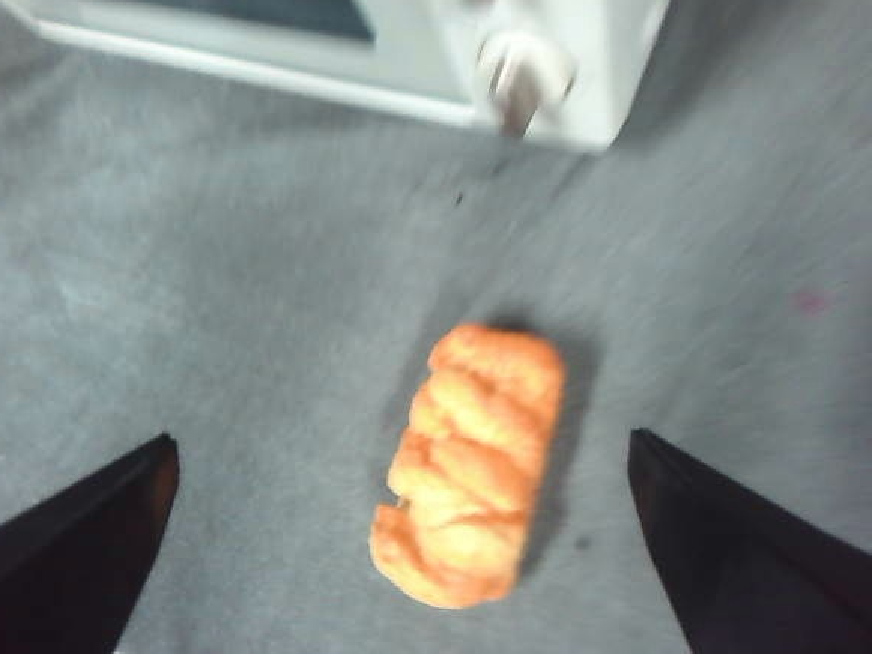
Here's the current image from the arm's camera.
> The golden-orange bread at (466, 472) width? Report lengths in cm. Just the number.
5.6
